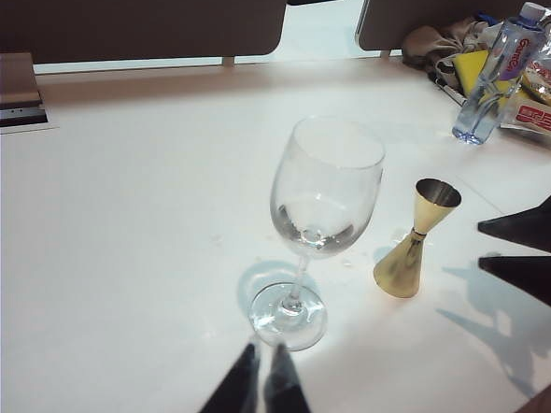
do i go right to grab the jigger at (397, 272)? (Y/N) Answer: Y
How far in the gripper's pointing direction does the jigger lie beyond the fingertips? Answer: approx. 0.285 m
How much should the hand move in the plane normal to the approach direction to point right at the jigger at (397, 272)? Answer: right: 0.102 m, then down: 0.213 m
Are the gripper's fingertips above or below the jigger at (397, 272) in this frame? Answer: below
